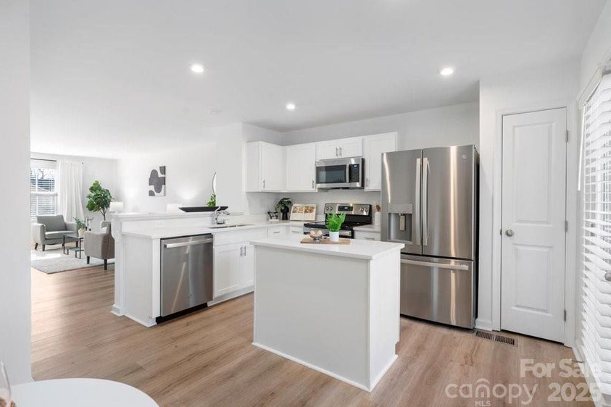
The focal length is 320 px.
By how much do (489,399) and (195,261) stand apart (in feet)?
9.17

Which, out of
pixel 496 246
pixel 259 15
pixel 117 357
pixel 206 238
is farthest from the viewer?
pixel 206 238

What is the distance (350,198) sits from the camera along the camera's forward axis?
4.69 m

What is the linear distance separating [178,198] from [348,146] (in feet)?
15.7

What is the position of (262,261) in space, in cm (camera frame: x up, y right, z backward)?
(-46, -35, -253)

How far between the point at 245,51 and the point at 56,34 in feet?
4.32

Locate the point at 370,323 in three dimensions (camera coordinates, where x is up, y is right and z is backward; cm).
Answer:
(-76, 41, -201)

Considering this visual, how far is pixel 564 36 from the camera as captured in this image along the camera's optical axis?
7.39ft

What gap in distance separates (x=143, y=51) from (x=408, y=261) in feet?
10.0

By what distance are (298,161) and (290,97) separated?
1390mm

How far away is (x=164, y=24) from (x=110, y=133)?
4.33 metres

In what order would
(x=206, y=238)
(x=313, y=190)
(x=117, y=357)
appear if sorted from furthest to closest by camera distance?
(x=313, y=190) → (x=206, y=238) → (x=117, y=357)

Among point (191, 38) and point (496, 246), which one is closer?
point (191, 38)

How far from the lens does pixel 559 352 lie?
8.47ft

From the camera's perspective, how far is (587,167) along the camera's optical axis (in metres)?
2.07

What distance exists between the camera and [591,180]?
207cm

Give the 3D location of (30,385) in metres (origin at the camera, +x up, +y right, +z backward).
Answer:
(-0.51, -0.76, -0.86)

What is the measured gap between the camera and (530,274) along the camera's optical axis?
9.25 ft

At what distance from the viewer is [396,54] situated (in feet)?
8.29

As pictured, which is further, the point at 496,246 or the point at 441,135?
the point at 441,135

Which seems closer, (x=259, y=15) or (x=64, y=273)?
(x=259, y=15)

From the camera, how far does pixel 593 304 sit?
1809mm

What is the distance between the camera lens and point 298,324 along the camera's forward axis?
233 centimetres
